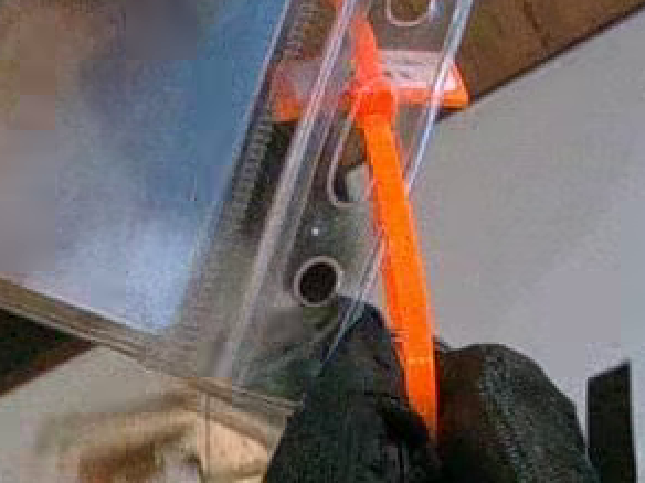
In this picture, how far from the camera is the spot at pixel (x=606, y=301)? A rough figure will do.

38 centimetres.

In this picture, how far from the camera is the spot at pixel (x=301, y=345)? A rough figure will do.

11 centimetres.

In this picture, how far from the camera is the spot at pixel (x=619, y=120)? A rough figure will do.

49 centimetres.

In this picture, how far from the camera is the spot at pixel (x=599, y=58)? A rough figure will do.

55 centimetres.

